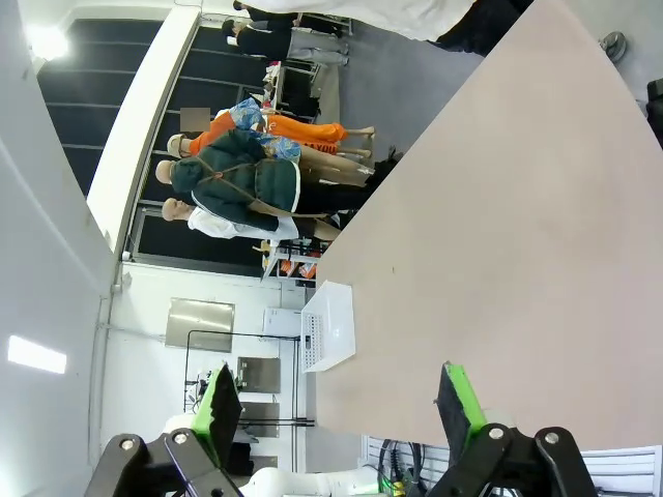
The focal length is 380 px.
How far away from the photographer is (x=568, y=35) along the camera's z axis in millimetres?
364

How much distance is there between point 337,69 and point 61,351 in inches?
181.87

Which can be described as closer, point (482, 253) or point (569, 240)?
point (569, 240)

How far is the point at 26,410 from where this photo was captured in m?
1.77

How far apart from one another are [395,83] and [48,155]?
271.5 centimetres

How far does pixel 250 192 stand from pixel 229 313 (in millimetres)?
2437

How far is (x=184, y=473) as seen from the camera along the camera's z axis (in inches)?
3.04

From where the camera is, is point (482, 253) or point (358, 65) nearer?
point (482, 253)

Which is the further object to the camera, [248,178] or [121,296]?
[121,296]

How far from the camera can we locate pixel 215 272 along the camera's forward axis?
14.482 feet

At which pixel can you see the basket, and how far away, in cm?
(334, 326), 104.7 cm

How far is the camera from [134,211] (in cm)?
424.4

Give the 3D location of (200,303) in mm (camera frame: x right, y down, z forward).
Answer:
(-1557, 500, 4193)

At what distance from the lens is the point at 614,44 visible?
0.84 m

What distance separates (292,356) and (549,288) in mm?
4145

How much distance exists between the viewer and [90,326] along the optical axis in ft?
10.38

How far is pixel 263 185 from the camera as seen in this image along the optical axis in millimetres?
2180

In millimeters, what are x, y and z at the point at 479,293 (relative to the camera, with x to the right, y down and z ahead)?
(217, 48, 529)
